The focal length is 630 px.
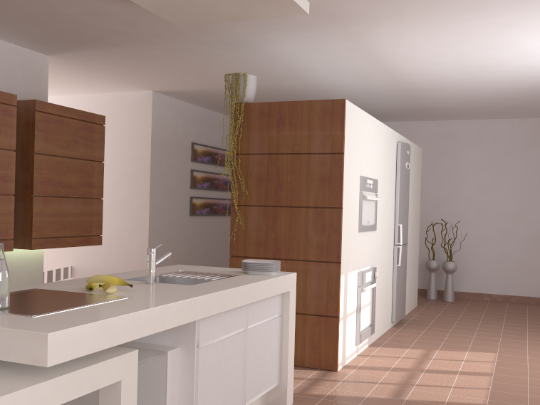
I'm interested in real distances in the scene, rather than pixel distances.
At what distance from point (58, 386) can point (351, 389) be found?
103 inches

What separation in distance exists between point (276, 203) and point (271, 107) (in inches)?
29.2

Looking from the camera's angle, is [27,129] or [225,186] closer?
[27,129]

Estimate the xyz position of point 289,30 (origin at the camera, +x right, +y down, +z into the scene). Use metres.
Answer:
(0.14, -1.27, 4.67)

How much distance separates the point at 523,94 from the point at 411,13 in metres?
3.24

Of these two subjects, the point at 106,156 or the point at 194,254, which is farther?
the point at 194,254

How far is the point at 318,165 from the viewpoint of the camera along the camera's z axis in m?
4.69

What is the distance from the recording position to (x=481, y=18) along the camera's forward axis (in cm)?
426

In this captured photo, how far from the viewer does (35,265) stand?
5.57 meters

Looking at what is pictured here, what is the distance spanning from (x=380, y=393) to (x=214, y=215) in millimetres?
4991

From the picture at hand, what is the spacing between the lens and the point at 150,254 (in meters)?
3.06

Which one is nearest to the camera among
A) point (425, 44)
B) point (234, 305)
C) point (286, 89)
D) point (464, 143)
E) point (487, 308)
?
point (234, 305)

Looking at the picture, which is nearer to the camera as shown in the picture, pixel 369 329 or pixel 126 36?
pixel 126 36

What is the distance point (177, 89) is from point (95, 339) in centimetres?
540

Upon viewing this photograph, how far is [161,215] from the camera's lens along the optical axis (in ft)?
24.6

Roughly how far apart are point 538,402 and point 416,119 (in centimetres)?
555

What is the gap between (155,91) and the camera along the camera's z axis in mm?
7295

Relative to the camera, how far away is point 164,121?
7507 mm

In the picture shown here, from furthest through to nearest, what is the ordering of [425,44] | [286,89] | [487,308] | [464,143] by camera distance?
1. [464,143]
2. [487,308]
3. [286,89]
4. [425,44]

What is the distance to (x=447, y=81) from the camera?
6320 mm

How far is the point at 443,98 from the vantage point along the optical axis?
7258 millimetres

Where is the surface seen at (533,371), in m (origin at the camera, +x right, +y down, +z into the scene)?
(2.00, 1.29, 4.80)

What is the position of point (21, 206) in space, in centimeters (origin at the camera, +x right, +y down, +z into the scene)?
(-200, 3, 506)
